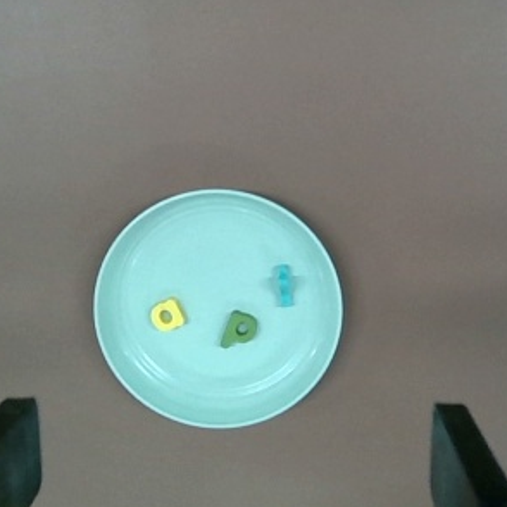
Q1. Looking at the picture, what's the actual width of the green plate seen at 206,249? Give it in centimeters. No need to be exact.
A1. I'd say 20 centimeters.

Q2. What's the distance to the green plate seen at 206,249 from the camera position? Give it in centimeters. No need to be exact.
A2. The green plate seen at 206,249 sits about 55 centimeters away.

